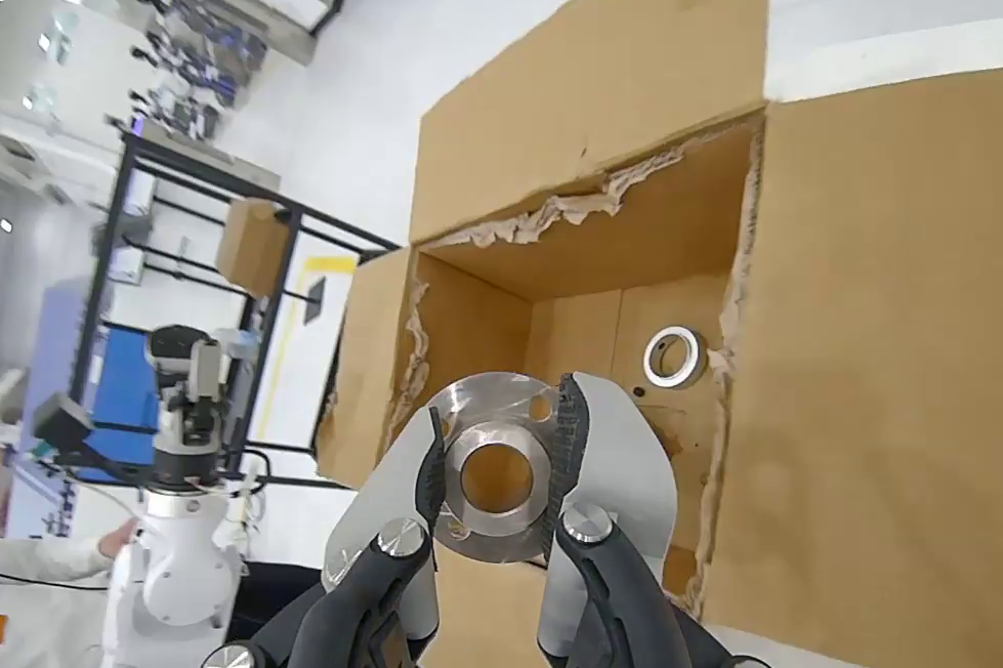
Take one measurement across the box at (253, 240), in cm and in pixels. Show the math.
Physical size: about 22.6 cm
Endpoints: (245, 289), (260, 200)
Size in pixels = sqrt((260 - 245)^2 + (289 - 200)^2) = 90 px
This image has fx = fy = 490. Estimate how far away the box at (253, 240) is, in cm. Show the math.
Depth = focal length * physical size / size in pixels = 490 * 22.6 / 90 = 123.0 cm
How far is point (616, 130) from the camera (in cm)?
27.1
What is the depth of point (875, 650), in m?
0.17
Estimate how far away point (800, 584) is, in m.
0.18
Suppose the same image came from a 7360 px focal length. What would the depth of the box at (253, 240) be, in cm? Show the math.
Depth = focal length * physical size / size in pixels = 7360 * 22.6 / 90 = 1848.2 cm
